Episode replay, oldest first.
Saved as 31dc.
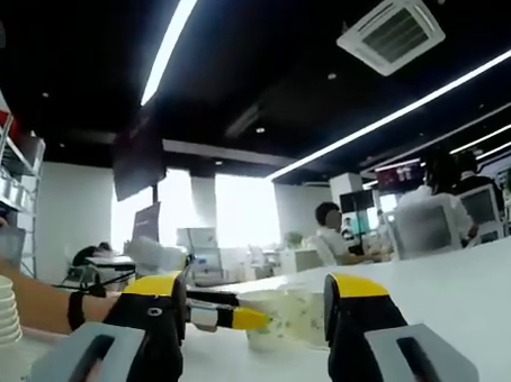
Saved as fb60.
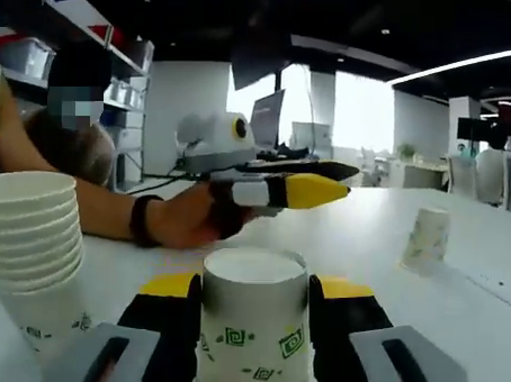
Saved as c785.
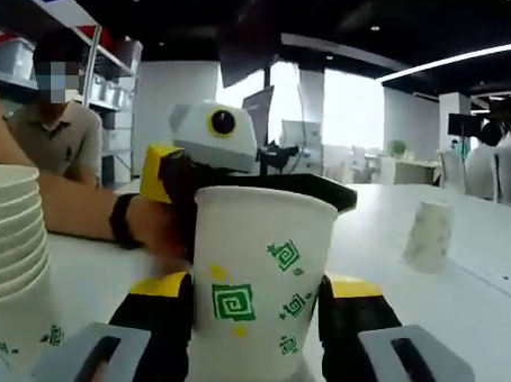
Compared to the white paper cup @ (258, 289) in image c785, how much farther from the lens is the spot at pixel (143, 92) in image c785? 14.1 ft
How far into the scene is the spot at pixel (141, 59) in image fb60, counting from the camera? 9.0 ft
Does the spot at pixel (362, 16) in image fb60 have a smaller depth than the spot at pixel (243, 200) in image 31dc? yes
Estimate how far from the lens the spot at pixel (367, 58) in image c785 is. 12.5 ft
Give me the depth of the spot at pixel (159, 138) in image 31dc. 2.7 ft
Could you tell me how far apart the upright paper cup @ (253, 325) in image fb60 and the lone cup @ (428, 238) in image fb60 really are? 0.9 ft
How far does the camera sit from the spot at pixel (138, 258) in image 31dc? 0.9 ft
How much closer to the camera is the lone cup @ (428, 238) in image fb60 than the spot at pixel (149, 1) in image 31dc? 4.0 ft
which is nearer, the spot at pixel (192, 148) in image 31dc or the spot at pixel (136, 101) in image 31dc the spot at pixel (136, 101) in image 31dc
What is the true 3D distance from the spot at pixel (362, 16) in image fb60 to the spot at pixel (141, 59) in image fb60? 10.7 ft
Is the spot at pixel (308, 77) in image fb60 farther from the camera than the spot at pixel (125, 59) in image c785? yes
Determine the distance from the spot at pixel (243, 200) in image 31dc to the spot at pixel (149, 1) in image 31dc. 15.8 ft
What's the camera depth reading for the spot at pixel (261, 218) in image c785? 0.3 ft
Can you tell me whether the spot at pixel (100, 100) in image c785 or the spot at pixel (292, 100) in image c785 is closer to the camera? the spot at pixel (100, 100) in image c785
